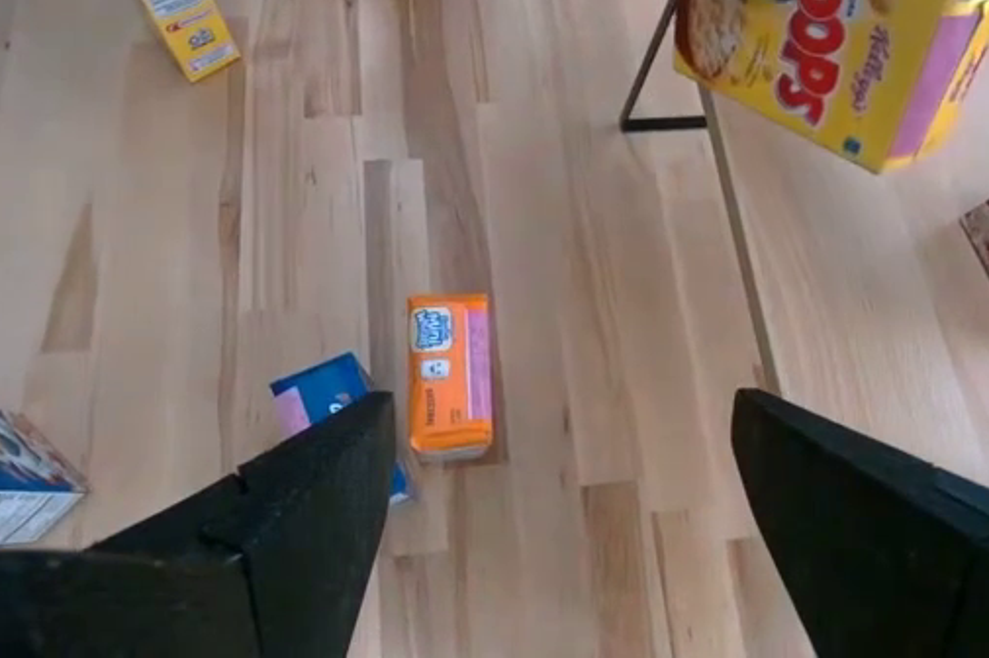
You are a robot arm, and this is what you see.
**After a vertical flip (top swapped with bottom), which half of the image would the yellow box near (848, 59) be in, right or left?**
right

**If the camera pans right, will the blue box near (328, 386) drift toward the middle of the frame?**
no

